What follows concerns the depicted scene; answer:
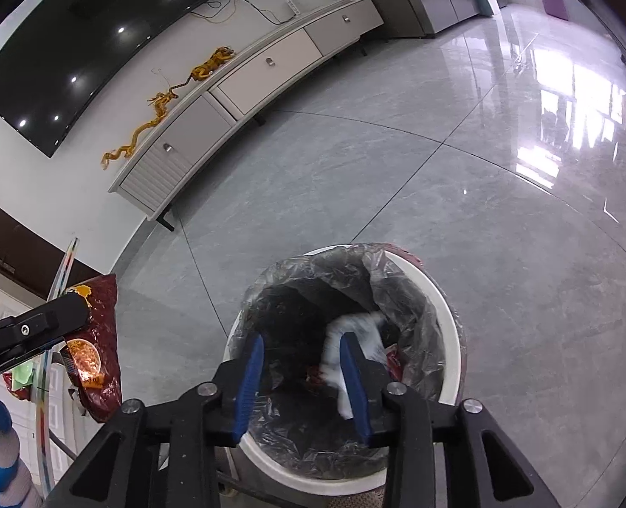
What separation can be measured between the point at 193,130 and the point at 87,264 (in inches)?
43.86

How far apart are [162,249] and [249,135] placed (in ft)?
2.495

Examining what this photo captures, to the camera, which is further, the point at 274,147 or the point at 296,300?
the point at 274,147

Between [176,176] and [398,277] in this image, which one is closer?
[398,277]

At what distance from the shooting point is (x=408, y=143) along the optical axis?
2.288 ft

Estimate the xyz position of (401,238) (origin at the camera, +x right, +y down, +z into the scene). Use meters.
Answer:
(0.197, -0.036, 0.559)

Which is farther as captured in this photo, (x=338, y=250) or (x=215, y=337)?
(x=215, y=337)

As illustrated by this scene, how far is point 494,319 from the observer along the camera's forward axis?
0.378m

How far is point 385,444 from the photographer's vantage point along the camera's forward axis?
65 millimetres

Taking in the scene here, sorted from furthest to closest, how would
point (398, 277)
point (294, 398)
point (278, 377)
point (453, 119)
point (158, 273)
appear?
point (158, 273) > point (453, 119) > point (278, 377) > point (294, 398) > point (398, 277)

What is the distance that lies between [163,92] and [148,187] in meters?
0.535

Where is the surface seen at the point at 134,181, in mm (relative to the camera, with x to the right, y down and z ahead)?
(-805, -350, 961)

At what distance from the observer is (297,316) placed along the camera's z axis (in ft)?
1.001

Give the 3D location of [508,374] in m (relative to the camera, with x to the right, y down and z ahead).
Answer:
(0.338, 0.194, 0.315)

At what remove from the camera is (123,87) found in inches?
34.23

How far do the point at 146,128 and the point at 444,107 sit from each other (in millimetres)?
1312

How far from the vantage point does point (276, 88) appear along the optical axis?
1.125 metres

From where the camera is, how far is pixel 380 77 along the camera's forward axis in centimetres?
101.0

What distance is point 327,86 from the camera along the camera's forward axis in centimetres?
119.6

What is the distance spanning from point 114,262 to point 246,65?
1405mm

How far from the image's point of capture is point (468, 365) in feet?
1.190

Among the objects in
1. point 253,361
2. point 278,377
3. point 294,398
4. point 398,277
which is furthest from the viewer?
point 278,377

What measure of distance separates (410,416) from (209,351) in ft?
2.356
